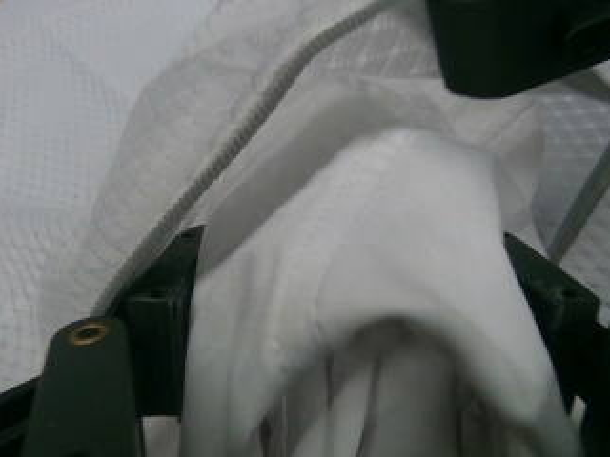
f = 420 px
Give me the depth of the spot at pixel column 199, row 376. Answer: Around 7.0 cm.
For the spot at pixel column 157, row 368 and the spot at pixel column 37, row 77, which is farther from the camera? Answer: The spot at pixel column 37, row 77.
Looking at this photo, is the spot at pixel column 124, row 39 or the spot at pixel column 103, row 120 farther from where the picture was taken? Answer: The spot at pixel column 124, row 39.
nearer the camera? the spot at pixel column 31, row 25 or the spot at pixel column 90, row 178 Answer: The spot at pixel column 90, row 178.
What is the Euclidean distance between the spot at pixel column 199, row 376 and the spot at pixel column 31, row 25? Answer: Around 29.7 cm.
